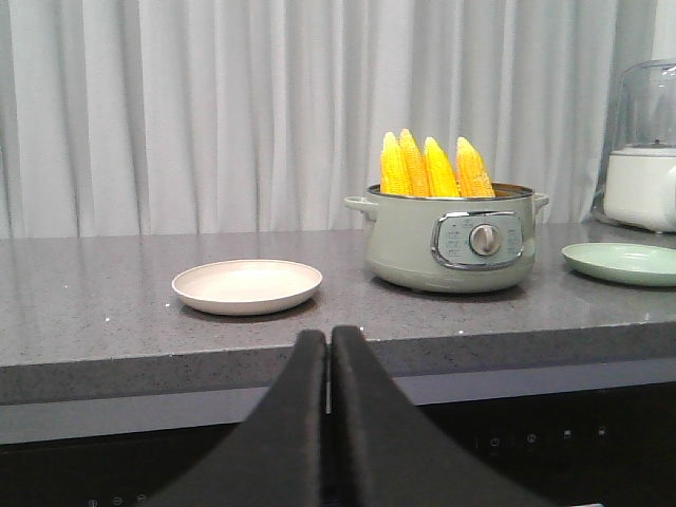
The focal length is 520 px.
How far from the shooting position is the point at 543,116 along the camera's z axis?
4.033 feet

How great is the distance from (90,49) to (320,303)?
2.432 ft

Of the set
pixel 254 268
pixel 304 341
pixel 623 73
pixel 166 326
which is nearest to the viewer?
pixel 304 341

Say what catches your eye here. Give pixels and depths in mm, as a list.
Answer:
- beige plate [247,287]: 725 mm
- pot [450,241]: 661 mm
- corn [434,166]: 846 mm

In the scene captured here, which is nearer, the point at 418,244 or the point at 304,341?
the point at 304,341

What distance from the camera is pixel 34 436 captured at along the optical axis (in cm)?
52.9

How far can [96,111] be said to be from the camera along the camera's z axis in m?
1.066

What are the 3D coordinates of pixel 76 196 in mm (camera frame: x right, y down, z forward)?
(-527, -76, 1115)

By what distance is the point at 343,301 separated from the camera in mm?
690

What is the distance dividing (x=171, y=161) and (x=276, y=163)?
22.0cm

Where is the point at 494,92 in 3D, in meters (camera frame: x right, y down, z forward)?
(0.385, -0.320, 1.195)

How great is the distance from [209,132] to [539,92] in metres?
0.756

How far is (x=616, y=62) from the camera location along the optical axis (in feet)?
4.009

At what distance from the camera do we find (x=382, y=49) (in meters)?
1.130

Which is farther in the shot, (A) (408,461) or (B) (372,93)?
(B) (372,93)

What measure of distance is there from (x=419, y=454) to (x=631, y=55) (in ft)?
4.762

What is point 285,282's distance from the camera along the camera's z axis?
74.0cm

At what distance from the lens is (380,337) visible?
0.574 metres
